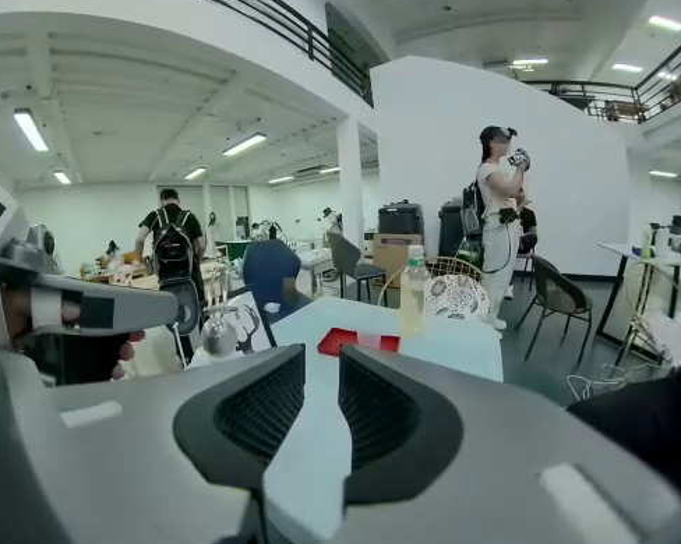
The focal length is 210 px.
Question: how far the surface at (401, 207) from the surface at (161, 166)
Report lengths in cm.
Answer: Straight line: 486.4 cm.

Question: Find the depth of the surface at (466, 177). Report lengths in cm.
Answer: That's 253.9 cm.

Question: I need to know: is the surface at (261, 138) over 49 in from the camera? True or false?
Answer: True.

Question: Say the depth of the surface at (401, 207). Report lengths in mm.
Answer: Approximately 2556 mm.

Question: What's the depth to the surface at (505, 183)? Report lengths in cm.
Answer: 109.9 cm or so.

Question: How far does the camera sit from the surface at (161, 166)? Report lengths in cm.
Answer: Roughly 326.2 cm.

